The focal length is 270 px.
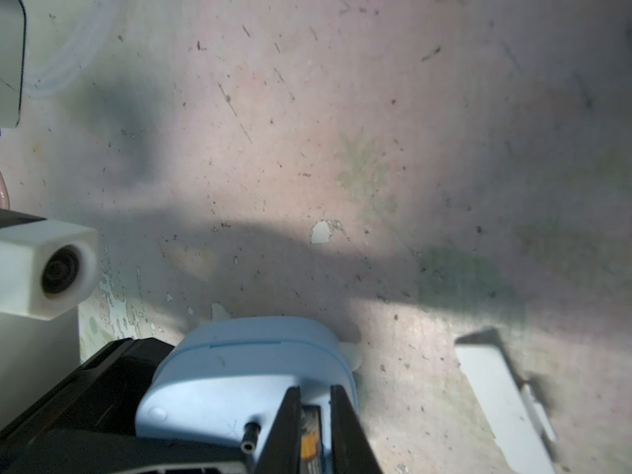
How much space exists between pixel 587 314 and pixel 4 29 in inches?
13.73

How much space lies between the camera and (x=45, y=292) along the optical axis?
9.1 cm

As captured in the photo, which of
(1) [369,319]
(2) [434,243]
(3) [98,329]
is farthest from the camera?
(3) [98,329]

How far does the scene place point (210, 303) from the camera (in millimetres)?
178

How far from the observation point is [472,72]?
0.085 m

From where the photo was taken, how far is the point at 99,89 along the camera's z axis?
169mm

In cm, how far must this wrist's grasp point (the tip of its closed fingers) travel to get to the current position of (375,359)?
4.7

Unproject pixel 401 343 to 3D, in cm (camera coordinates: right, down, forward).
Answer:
(3.8, 4.5, 12.0)

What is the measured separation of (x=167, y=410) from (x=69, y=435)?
0.039 meters

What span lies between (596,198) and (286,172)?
0.105 meters

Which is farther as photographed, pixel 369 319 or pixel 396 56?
pixel 369 319

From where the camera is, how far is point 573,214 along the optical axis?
83 millimetres

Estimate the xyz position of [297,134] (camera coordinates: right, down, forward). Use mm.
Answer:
(-8, -41, 116)

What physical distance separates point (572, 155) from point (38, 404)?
0.211 meters

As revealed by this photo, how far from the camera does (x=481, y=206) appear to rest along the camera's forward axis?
3.66 inches

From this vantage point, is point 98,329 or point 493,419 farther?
point 98,329

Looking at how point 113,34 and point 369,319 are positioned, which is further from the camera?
point 113,34

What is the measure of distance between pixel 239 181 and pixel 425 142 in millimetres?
89

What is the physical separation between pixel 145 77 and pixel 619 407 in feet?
0.807

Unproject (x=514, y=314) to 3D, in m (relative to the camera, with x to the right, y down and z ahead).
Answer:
(0.071, 0.026, 0.097)

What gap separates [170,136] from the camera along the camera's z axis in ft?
0.498

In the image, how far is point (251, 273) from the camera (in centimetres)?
15.2

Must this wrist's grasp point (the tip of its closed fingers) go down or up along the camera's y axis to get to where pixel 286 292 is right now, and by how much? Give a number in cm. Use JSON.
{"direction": "up", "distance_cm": 2.5}

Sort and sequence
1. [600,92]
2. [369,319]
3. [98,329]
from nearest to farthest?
[600,92], [369,319], [98,329]

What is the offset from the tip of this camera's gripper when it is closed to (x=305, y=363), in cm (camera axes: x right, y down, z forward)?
(-0.2, -1.1, 0.1)

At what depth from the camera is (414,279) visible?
0.361 feet

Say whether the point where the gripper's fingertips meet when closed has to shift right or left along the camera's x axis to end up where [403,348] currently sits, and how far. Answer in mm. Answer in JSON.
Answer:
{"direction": "right", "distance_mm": 42}
